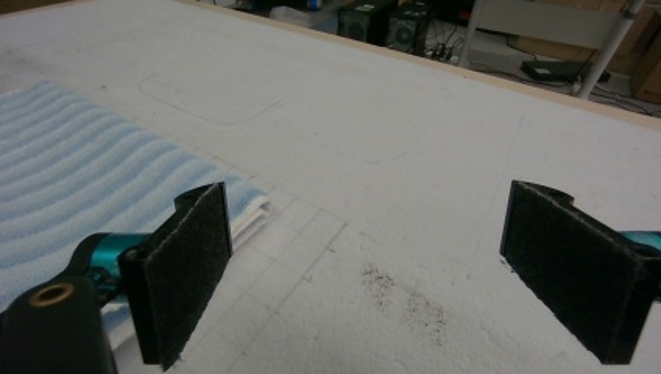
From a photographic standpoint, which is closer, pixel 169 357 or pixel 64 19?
pixel 169 357

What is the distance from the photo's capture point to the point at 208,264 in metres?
0.088

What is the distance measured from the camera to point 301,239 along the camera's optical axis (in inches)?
8.02

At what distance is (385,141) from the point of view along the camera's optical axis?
0.927 ft

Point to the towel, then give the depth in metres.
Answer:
(86, 167), 0.245 metres

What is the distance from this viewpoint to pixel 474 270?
191mm

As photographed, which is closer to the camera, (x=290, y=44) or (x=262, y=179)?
(x=262, y=179)

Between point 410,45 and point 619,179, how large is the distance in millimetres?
1532

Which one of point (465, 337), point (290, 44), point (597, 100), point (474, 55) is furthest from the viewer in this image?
point (474, 55)

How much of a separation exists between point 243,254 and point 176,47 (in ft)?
1.117

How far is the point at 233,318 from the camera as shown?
0.166 metres

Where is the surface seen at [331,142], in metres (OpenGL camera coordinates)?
(0.001, 0.036, -0.279)

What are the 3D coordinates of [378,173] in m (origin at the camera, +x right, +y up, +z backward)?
(0.035, 0.009, -0.251)

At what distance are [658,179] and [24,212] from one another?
0.443 meters

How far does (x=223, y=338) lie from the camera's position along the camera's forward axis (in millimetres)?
158

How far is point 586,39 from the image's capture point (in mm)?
1509

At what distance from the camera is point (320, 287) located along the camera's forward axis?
0.590 feet

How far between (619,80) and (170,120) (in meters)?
2.362
